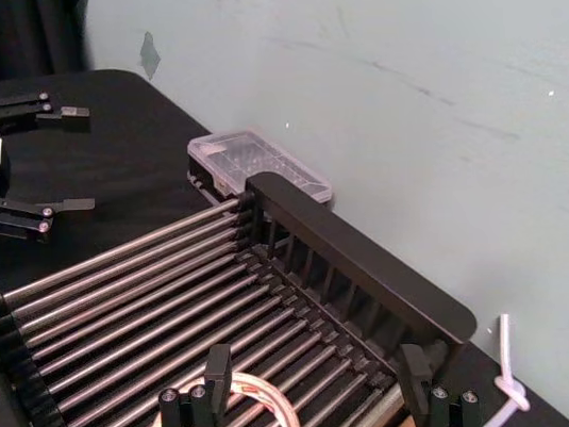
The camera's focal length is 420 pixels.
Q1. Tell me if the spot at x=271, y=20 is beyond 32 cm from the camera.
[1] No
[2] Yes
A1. [2]

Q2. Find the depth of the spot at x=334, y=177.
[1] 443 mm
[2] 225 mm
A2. [1]

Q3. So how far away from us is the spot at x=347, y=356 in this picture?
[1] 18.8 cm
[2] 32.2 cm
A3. [2]

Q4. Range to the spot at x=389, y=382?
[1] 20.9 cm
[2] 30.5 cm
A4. [2]

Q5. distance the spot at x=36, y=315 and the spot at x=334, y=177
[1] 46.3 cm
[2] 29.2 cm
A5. [2]

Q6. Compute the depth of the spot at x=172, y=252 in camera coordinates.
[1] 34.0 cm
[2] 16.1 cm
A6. [1]

